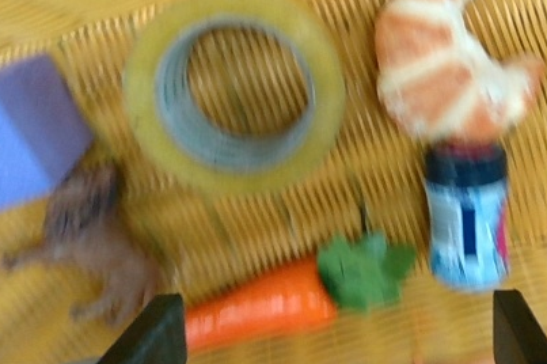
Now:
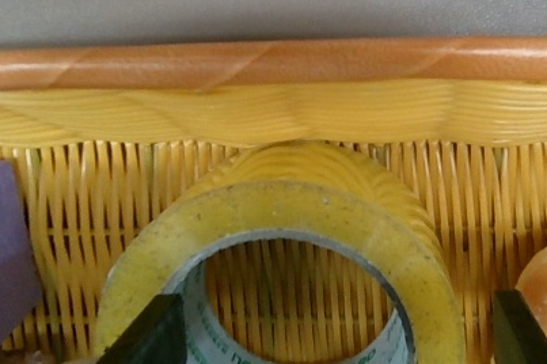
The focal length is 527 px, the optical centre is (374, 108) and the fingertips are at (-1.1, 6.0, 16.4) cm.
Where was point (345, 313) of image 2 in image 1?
[285, 91]
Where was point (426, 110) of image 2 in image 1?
out of view
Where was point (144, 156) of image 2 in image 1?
[128, 25]
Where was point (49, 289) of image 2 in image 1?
[98, 134]
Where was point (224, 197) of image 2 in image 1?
[171, 10]
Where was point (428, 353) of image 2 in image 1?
[320, 74]
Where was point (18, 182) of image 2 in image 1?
[56, 66]
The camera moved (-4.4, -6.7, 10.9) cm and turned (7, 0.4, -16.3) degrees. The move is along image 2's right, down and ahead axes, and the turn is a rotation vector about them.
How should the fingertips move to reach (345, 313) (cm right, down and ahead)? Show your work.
Match in image 1: (285, 91)
Lens distortion: small
Corrected for the turn = (285, 91) rotated by (-7, -0.4, 16.3) degrees = (280, 130)
Parallax in y = 130 − 313 = -183 px
Pixels from centre = 130 − 108 = 22 px
Depth = (focal length × move down − pixels from centre × move ahead) / parallax = (527 × (-6.7) − 22 × 10.9) / (-183) = (-3530.9 − 239.8) / (-183) = -3770.7 / (-183) = 20.6 cm
Right of the camera = (x − centre x) × depth / focal length = (345 − 374) × 20.6 / 527 = -1.1 cm
Down from the camera = (y − centre y) × depth / focal length = (313 − 108) × 20.6 / 527 = 8.0 cm
Offset = (right, down, depth) − fingertips = (-1.1, 8.0, 20.6) − (-1.1, 6.0, 16.4) = (0.0, 2.0, 4.2) cm
Between the fingers? no
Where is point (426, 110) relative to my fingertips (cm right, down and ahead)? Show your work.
Match in image 1: out of view, so can't triangulate
Depth ≈ 15.8 cm
Right of the camera = (x − centre x) × depth / focal length = (426 − 374) × 15.8 / 527 = 1.6 cm
Down from the camera = (y − centre y) × depth / focal length = (110 − 108) × 15.8 / 527 = 0.1 cm
Offset = (right, down, depth) − fingertips = (1.6, 0.1, 15.8) − (-1.1, 6.0, 16.4) = (2.7, -5.9, -0.6) cm
Between the fingers? no
